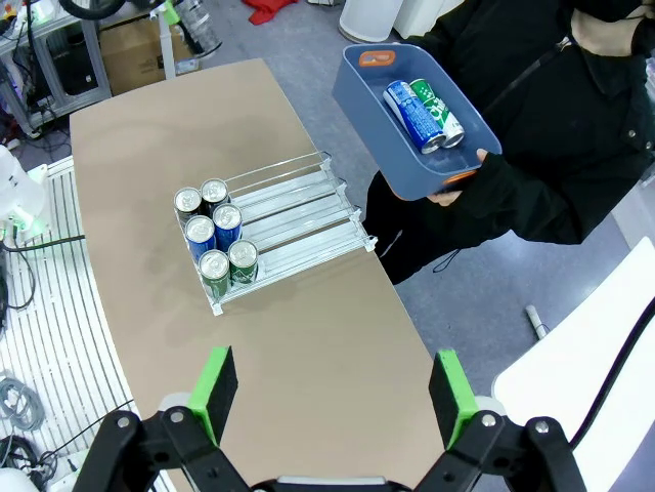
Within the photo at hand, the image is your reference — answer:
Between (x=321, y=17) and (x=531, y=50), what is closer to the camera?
(x=531, y=50)

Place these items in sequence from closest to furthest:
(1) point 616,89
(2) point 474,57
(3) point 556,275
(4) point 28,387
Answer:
1. (1) point 616,89
2. (2) point 474,57
3. (4) point 28,387
4. (3) point 556,275

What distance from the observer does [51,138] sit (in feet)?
5.456

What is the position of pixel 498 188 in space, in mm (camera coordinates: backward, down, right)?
(-553, -111, 285)

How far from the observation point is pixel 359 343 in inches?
29.26

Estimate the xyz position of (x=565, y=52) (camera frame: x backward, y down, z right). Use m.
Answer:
(-0.466, -0.349, 0.413)

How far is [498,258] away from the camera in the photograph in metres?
2.029

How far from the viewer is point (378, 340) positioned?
0.753 m

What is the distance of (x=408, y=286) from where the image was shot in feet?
6.046

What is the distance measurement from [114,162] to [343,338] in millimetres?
680

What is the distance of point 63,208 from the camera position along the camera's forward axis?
83.7cm

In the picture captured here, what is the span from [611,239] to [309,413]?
2.946 metres

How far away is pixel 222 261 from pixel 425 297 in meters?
1.426

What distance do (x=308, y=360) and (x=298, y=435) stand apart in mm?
151

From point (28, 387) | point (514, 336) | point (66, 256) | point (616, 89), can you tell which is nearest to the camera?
point (616, 89)

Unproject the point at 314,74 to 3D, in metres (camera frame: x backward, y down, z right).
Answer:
(-2.190, -1.175, -0.068)

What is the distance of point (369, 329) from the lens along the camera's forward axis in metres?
0.760

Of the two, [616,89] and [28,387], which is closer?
[616,89]

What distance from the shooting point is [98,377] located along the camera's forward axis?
712 millimetres

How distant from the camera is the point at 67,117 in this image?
171.5 centimetres

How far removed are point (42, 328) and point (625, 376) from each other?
1.706 m

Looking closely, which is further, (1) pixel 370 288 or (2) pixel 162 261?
(1) pixel 370 288

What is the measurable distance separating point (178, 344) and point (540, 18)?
917 millimetres
